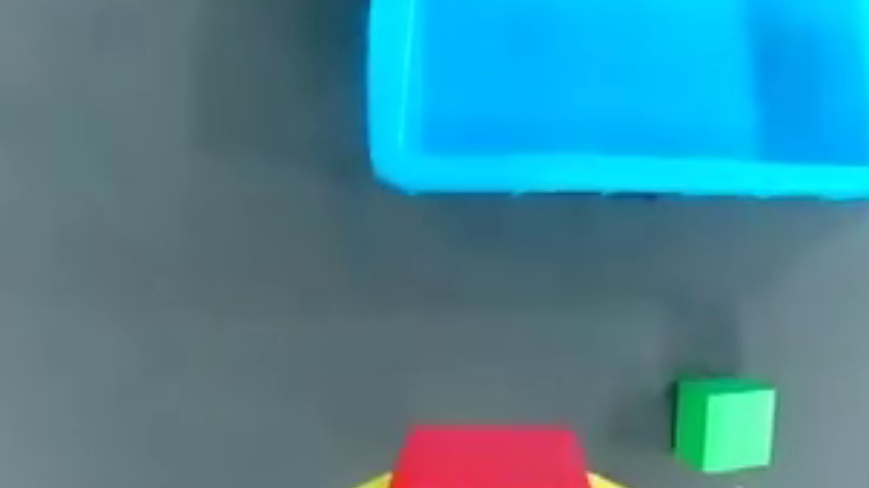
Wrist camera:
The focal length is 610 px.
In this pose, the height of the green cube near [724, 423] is 2.9 centimeters.
